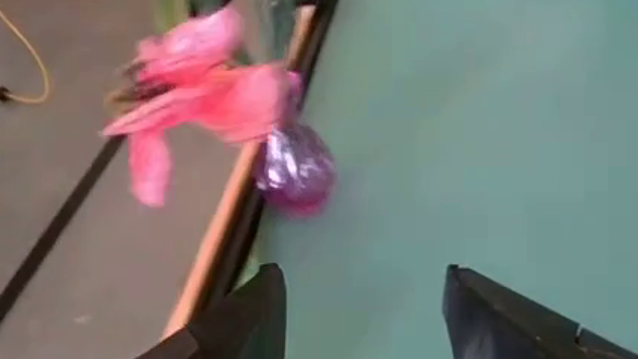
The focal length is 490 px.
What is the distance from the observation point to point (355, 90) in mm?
465

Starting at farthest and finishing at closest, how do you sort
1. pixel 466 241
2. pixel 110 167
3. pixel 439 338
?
pixel 110 167 → pixel 466 241 → pixel 439 338

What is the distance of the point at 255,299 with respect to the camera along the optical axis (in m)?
0.085

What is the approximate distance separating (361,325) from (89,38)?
8.275 ft

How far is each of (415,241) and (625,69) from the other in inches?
10.08

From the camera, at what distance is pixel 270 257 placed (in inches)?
13.93

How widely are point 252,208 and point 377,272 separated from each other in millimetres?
106

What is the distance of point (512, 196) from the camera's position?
356mm

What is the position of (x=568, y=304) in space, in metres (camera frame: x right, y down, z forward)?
(0.154, 0.077, 0.295)

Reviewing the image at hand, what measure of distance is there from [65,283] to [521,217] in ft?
4.748

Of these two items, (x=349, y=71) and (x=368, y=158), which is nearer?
(x=368, y=158)

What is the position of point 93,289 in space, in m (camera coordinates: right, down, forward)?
(-0.661, 0.322, 1.414)

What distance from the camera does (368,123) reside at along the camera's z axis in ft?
1.416

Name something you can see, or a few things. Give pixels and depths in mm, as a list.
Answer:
- purple vase [294,165]: 342 mm

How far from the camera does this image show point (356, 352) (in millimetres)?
297

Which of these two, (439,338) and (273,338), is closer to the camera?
(273,338)

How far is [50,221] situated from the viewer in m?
1.610

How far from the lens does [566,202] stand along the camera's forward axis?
34.4cm
